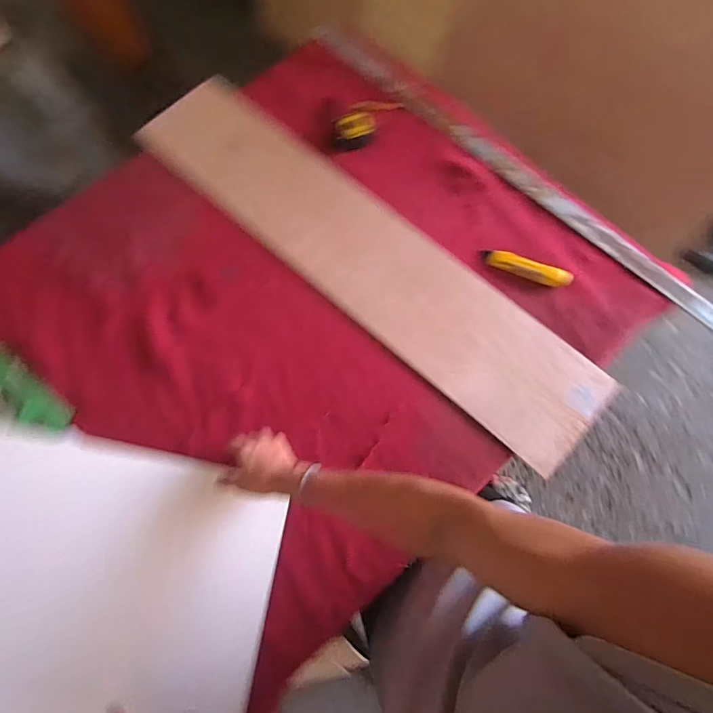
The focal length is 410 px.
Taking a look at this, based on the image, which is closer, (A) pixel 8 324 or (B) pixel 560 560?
(B) pixel 560 560

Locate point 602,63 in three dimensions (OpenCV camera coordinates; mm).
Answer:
(906, -1081, 1528)

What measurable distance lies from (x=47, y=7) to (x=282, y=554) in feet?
6.785

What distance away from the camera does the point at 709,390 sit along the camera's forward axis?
1467 mm

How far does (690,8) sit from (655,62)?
6.53 inches

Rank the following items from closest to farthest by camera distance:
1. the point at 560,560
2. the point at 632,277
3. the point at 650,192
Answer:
the point at 560,560, the point at 632,277, the point at 650,192

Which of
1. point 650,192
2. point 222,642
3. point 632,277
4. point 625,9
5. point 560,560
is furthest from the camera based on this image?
point 650,192

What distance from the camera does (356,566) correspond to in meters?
0.599

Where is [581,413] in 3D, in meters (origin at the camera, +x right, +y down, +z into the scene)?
(0.354, 0.090, 0.653)

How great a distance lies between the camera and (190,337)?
72.7 centimetres

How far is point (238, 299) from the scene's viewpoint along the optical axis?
73.7cm

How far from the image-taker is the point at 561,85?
1.648 m

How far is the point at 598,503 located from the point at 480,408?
994 millimetres

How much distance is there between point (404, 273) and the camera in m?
0.732

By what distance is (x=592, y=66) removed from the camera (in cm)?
155.0

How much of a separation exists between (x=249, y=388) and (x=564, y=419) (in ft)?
1.678

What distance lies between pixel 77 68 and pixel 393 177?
139.7cm

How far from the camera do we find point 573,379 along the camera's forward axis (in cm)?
67.0

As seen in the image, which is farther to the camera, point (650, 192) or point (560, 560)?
point (650, 192)

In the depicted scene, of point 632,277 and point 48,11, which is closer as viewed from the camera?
point 632,277

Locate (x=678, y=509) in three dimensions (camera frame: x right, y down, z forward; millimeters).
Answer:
(1038, 492, 1335)

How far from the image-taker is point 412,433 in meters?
0.649

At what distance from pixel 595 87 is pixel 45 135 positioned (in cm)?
199.2
